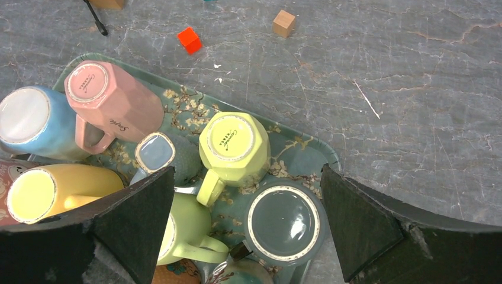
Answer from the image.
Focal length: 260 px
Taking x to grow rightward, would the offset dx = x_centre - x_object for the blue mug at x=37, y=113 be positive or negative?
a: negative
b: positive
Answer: b: positive
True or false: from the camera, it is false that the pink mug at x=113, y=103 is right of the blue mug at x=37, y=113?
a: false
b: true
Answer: a: false
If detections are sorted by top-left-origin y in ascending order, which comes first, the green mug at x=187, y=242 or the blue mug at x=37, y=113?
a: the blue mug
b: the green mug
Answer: a: the blue mug
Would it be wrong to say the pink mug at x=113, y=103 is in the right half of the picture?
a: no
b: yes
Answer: b: yes
